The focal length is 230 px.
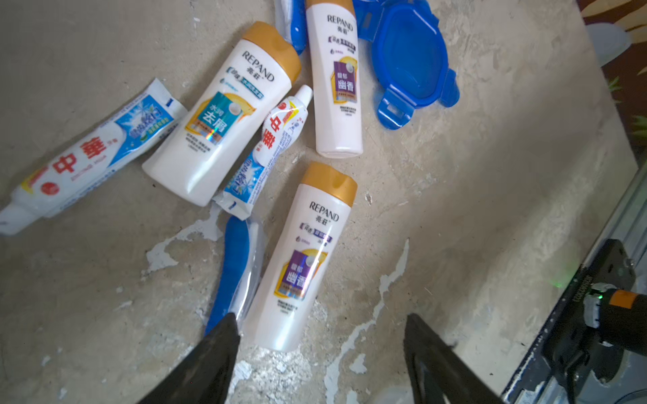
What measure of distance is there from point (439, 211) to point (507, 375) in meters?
0.191

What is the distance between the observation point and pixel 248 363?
159mm

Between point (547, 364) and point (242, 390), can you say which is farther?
point (547, 364)

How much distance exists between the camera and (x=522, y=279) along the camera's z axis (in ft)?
0.848

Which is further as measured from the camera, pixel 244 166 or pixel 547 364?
pixel 547 364

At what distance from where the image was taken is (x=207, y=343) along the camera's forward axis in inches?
2.97

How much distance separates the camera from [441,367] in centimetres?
6.8

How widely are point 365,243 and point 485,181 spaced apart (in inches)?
6.19

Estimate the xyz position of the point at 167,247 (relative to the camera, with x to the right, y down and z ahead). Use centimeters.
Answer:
(-9.9, 2.9, 14.6)

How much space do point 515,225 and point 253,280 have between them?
28.7 cm

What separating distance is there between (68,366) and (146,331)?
3.9 cm

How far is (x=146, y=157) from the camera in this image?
0.144 m

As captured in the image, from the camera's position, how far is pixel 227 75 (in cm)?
13.8

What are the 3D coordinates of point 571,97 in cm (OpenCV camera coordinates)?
(33.8, -13.0, 30.6)

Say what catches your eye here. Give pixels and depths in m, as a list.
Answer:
- blue toothbrush (233, 269): 0.145 m
- loose bottle (301, 258): 0.149 m

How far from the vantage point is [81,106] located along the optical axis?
0.442 feet

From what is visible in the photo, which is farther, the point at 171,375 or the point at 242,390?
the point at 242,390

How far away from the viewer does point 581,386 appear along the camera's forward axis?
0.881ft
